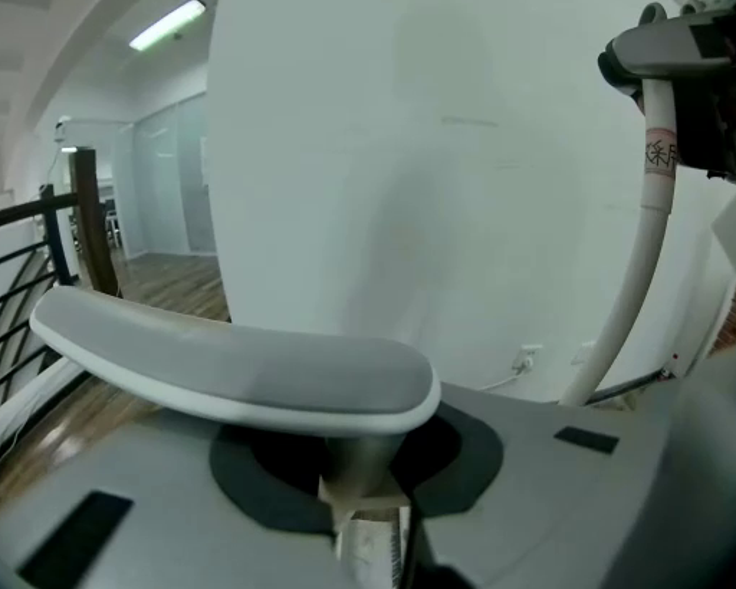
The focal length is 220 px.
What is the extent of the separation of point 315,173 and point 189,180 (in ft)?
10.687

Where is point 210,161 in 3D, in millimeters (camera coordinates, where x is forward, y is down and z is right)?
(443, -363, -438)

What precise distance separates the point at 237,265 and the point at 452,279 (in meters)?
0.619

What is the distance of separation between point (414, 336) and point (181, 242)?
12.484 feet

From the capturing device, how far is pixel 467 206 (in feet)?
1.544

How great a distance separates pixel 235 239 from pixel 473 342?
786 mm

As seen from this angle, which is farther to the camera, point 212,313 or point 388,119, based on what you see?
point 212,313

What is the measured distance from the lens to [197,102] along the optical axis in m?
1.690

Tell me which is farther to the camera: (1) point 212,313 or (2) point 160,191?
(2) point 160,191

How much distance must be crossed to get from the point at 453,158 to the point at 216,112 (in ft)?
2.085

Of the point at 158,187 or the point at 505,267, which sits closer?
the point at 505,267

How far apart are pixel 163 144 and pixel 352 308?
395.3cm

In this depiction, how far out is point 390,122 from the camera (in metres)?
0.394

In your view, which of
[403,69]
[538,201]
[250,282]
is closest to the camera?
[403,69]

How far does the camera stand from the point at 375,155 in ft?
1.417

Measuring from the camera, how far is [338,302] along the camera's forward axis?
61.6 centimetres

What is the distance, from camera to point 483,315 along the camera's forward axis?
1.988ft

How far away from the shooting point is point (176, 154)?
2026mm

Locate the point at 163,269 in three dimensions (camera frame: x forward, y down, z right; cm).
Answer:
(219.0, -25.7, -274.2)

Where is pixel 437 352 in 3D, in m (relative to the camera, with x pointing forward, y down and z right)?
(0.678, 0.187, 0.221)

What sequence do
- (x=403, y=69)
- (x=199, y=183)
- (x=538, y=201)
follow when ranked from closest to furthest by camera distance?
1. (x=403, y=69)
2. (x=538, y=201)
3. (x=199, y=183)

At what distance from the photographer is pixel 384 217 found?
49.9cm

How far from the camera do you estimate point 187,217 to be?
8.155 feet
